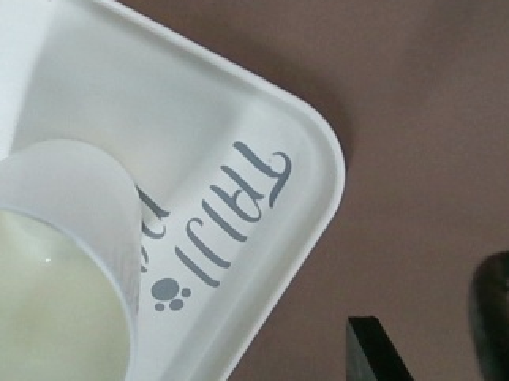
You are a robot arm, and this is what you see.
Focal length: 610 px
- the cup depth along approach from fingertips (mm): 68
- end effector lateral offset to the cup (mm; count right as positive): -57
